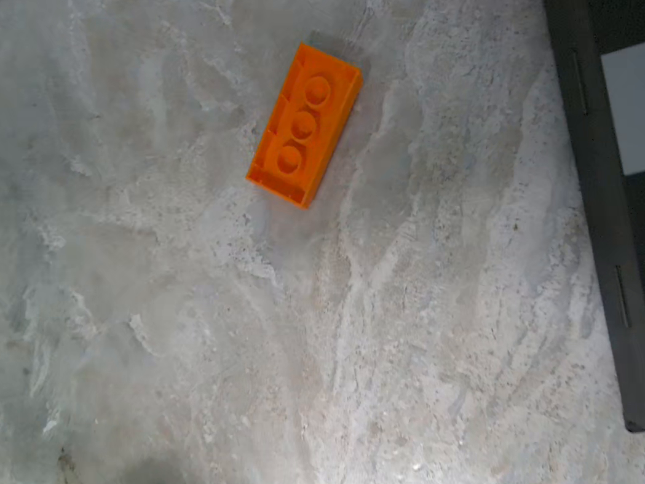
The range from the camera to the long orange lego brick is 0.19 m.
The width of the long orange lego brick is 0.03 m.
